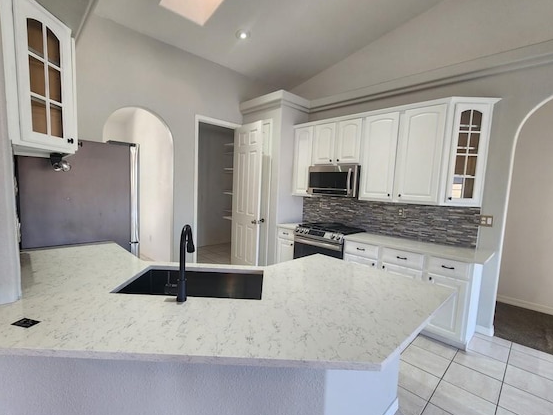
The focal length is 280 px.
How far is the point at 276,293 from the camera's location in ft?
4.48

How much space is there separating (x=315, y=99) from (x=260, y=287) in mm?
3522

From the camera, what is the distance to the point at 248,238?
4027 millimetres

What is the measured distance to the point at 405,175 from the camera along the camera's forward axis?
9.96ft

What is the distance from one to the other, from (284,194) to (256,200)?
0.46 m

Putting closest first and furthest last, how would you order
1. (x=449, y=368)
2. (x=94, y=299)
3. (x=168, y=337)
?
(x=168, y=337)
(x=94, y=299)
(x=449, y=368)

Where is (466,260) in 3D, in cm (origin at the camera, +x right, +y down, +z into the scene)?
(163, 46, 244)

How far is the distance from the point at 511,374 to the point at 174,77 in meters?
4.59

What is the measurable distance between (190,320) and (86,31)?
3.30 meters

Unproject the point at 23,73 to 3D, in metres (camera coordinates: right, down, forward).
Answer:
(-1.11, -0.58, 1.19)

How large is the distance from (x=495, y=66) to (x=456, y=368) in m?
2.73

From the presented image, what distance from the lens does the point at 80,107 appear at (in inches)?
112

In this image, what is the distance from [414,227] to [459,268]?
82cm

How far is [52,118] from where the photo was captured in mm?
1459

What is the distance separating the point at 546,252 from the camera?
3.47 m

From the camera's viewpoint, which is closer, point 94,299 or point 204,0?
point 94,299

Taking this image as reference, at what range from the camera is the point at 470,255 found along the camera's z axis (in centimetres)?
257

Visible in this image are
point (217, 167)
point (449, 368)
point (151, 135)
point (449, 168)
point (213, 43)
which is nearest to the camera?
point (449, 368)

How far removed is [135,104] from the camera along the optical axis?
3.26m

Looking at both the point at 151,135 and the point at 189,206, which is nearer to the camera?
the point at 189,206

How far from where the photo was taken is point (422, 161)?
2.92 metres

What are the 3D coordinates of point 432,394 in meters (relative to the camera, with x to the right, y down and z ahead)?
(1.11, 1.34, 2.00)

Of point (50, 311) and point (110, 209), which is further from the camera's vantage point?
point (110, 209)
